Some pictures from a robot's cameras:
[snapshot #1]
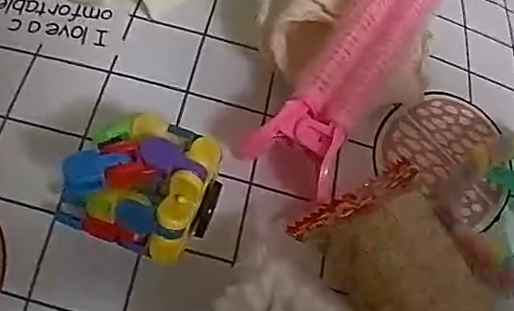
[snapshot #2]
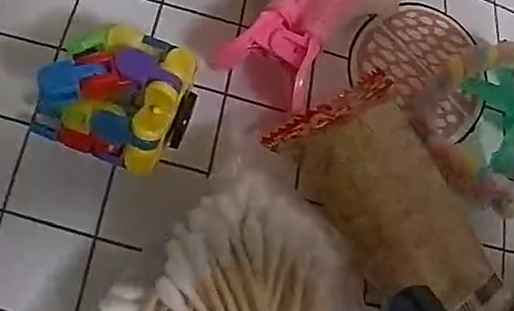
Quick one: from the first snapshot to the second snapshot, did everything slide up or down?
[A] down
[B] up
[B]
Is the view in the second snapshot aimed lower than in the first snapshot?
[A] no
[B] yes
[B]
